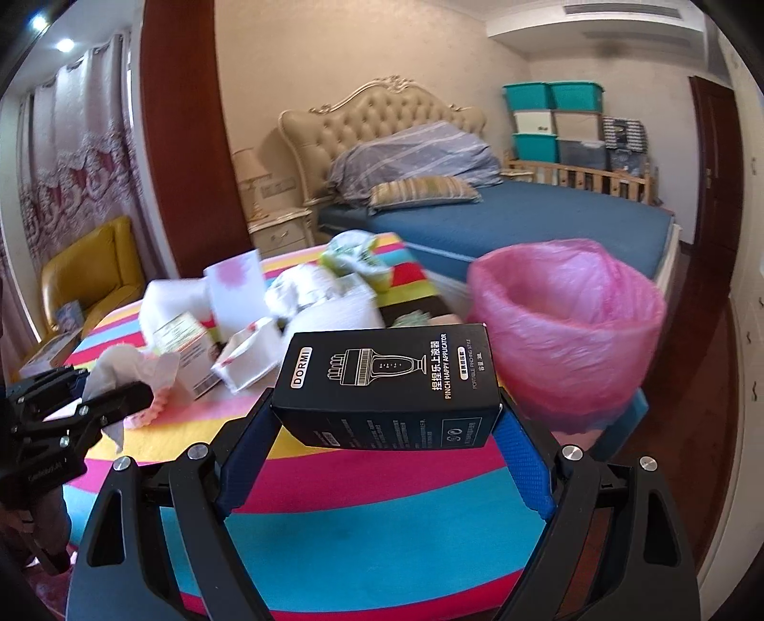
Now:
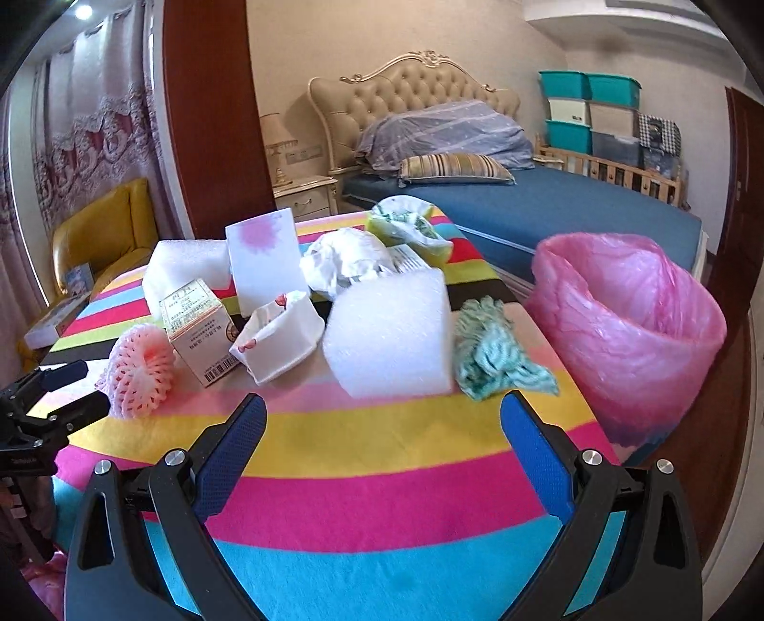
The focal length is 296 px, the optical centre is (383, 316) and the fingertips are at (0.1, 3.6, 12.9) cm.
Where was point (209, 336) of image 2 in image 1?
[197, 357]
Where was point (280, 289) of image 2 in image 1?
[252, 318]
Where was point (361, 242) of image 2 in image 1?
[313, 275]
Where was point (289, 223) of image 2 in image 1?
[256, 263]
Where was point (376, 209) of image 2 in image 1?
[329, 245]
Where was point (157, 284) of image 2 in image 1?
[152, 318]
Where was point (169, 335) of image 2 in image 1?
[164, 358]
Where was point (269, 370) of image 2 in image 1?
[243, 382]
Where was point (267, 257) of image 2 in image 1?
[239, 292]
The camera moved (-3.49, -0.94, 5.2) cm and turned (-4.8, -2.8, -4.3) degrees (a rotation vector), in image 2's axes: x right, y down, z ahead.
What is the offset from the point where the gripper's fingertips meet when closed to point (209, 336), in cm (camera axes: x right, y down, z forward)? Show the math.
In image 1: (197, 357)
Lens distortion: too large to triangulate
Estimated depth: about 19.0 cm
Right of the camera: about -12.8 cm
Down from the camera: about 1.4 cm
From the fingertips = (right, down, depth) - fingertips = (-12.8, 1.4, 19.0) - (0.1, 3.6, 12.9) = (-12.9, -2.2, 6.1) cm
Would the fingertips close on that exact spot? no
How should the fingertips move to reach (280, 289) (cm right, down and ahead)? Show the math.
In image 1: (252, 318)
Lens distortion: too large to triangulate
Estimated depth: about 24.6 cm
Right of the camera: about -9.0 cm
Down from the camera: about -2.4 cm
From the fingertips = (right, down, depth) - fingertips = (-9.0, -2.4, 24.6) - (0.1, 3.6, 12.9) = (-9.1, -6.0, 11.7) cm
Would the fingertips close on that exact spot? no
